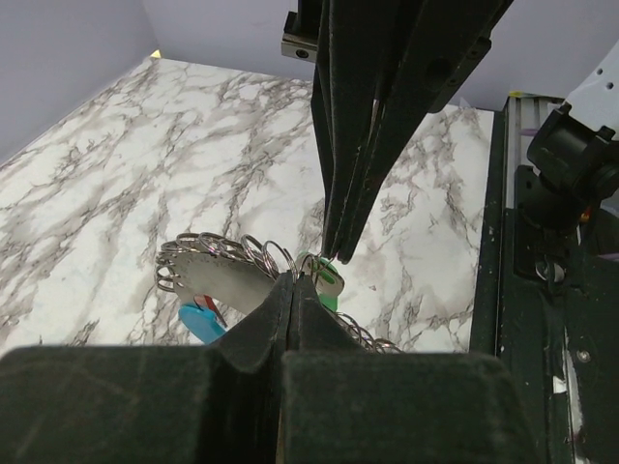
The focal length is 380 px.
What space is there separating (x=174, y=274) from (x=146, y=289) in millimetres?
278

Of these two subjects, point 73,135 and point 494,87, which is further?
point 494,87

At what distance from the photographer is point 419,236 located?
47.2 cm

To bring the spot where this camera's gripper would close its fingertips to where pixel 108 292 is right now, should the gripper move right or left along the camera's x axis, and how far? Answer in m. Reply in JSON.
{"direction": "left", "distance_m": 0.225}

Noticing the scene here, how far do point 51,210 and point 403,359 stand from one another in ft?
1.990

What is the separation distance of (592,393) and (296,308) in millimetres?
374

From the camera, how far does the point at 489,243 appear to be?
18.43 inches

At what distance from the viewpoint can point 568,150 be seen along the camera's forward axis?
0.373 m

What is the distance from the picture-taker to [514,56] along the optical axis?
629mm

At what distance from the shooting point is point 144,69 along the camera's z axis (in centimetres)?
77.9

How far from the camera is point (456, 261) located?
17.54 inches

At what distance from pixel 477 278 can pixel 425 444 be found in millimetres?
448

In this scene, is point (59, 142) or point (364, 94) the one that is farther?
point (59, 142)

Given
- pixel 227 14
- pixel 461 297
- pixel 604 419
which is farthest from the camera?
pixel 227 14

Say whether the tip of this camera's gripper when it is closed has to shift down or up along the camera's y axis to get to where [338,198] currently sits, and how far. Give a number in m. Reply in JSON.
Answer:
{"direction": "up", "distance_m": 0.033}

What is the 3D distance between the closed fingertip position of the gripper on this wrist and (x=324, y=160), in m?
0.058

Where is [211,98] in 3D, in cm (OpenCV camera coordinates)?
(-18.6, -25.5, 69.5)

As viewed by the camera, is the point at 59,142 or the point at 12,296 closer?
the point at 12,296

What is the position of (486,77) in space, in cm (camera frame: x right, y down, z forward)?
(31.1, -28.3, 66.8)

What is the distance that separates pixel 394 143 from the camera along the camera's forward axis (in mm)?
127

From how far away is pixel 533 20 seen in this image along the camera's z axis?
22.99 inches

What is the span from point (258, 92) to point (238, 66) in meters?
0.156

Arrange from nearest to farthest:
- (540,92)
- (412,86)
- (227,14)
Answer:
(412,86)
(540,92)
(227,14)

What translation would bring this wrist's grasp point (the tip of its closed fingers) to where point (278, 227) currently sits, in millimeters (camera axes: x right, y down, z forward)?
(-37, -30, 336)

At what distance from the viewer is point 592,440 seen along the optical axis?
31.9cm

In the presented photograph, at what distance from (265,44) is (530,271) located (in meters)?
0.635

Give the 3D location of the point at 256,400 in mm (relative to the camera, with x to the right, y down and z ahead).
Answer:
(-7, 22, 50)
